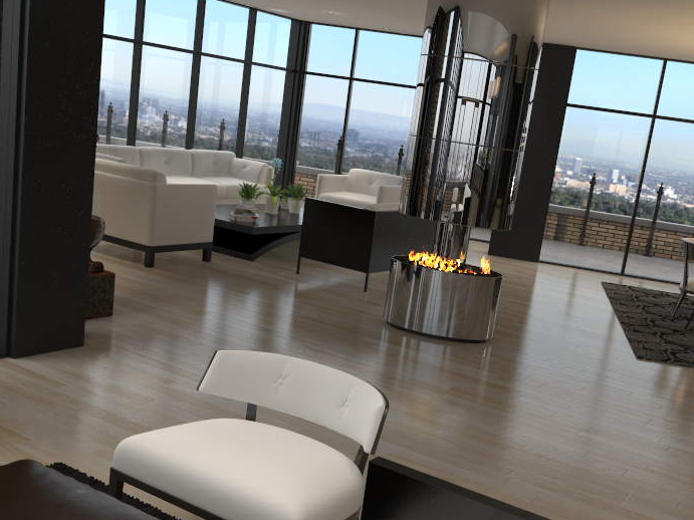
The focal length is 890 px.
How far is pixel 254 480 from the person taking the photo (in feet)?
9.13

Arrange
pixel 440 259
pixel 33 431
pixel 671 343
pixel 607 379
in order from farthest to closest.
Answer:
pixel 671 343 > pixel 440 259 > pixel 607 379 > pixel 33 431

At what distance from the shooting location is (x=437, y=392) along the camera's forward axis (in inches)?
214

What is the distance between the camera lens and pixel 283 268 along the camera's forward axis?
8.81 m

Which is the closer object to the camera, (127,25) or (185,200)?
(185,200)

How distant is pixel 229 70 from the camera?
39.4ft

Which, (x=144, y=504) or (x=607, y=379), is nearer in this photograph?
(x=144, y=504)

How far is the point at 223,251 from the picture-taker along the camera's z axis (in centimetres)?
914

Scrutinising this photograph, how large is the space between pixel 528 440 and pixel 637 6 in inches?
165

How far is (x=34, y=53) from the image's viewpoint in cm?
480

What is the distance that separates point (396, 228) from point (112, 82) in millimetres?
4134

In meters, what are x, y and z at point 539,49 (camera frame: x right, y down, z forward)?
(1.40, -1.52, 6.48)

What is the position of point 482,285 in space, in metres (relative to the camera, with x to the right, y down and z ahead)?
(1.03, 0.20, 6.67)

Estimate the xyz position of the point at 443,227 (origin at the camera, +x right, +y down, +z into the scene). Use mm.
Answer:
(739, -247, 6791)

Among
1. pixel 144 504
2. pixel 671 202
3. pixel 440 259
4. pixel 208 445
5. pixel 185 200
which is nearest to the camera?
pixel 208 445

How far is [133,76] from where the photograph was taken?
10.7 metres

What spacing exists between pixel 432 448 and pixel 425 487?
2.34m

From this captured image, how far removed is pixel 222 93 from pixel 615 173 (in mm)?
5224

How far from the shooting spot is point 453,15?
6440 mm

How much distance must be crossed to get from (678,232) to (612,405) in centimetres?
625

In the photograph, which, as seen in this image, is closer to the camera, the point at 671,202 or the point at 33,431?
the point at 33,431

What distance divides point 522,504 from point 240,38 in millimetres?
9368

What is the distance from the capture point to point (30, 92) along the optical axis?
15.8 feet
